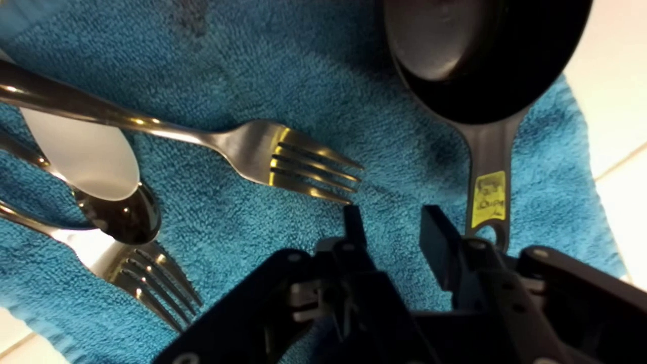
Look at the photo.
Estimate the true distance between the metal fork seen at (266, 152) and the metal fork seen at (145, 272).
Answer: about 8.1 centimeters
